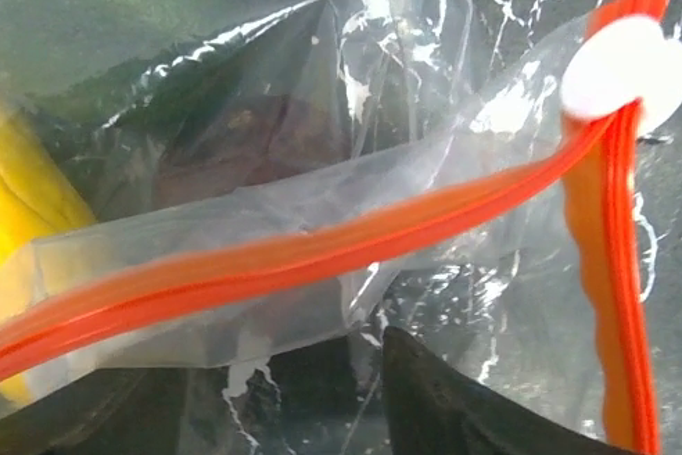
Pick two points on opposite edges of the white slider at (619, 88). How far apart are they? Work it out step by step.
Actual span ≈ 2.7 cm
Endpoints: (595, 119), (663, 34)
Span in pixels = √((663 - 595)² + (119 - 34)²) = 109 px
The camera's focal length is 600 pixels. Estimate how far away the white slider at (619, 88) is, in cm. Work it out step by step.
Depth = focal length × actual span / span in pixels = 600 × 2.7 / 109 = 14.9 cm
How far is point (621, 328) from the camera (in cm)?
16.3
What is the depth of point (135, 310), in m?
0.114
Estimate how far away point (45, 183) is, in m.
0.149
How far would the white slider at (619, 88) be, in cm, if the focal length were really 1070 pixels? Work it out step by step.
Depth = focal length × actual span / span in pixels = 1070 × 2.7 / 109 = 26.5 cm
